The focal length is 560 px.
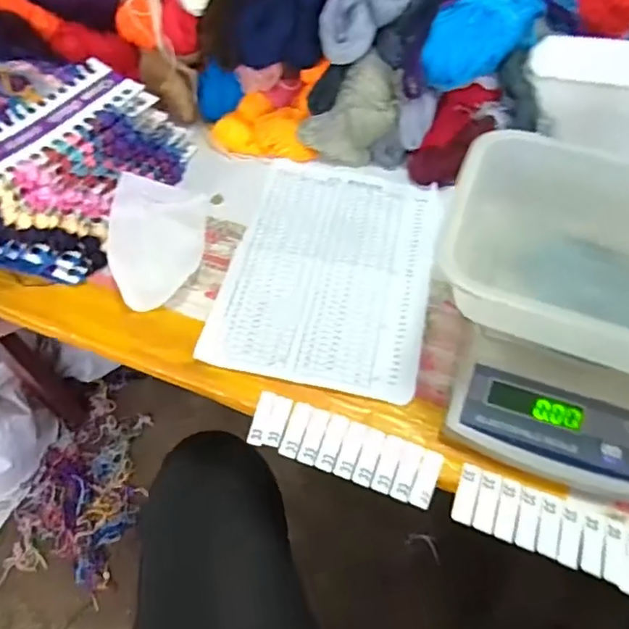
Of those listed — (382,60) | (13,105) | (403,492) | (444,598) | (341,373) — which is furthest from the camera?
(444,598)

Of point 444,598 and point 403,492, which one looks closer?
point 403,492

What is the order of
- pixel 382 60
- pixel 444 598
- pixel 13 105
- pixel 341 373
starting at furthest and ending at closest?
pixel 444 598 → pixel 382 60 → pixel 13 105 → pixel 341 373

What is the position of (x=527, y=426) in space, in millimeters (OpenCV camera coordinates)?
(178, 93, 465)

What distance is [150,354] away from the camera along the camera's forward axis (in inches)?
20.77

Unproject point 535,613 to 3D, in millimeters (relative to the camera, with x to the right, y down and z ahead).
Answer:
(388, 526, 982)

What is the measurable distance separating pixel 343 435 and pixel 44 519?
0.82 meters

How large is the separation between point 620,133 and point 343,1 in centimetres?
41.2

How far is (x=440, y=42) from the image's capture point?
60.2 cm

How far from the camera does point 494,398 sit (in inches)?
18.62

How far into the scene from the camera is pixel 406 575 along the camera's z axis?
3.338ft

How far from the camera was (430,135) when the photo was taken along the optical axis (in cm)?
67.7

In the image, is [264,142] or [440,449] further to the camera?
[264,142]

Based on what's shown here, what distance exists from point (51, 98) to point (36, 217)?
0.455 ft

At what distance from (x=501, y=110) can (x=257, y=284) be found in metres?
0.38

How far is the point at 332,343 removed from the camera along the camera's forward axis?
1.778 feet

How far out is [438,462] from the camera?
473mm

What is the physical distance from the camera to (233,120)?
697mm

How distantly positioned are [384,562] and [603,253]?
747mm

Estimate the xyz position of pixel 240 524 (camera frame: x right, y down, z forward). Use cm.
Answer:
(-6.7, 18.9, 50.3)

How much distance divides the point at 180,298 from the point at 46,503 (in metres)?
0.73

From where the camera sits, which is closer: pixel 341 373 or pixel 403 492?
pixel 403 492

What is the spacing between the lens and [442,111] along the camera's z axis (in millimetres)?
680
